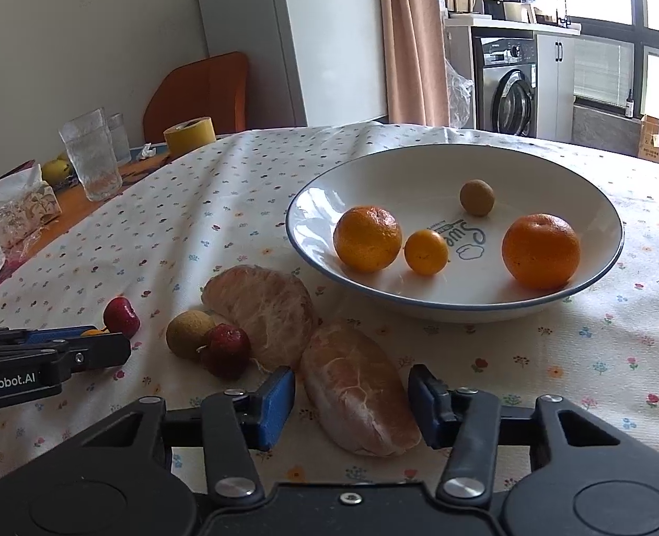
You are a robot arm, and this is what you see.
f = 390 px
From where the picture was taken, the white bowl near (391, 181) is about 300 mm away.
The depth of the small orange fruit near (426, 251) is 208 mm.
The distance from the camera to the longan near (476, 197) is 259 mm.
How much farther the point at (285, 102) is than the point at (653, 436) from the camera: 932 mm.
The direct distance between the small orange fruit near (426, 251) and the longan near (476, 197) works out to 83 mm.
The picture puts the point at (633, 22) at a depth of 1522 mm.
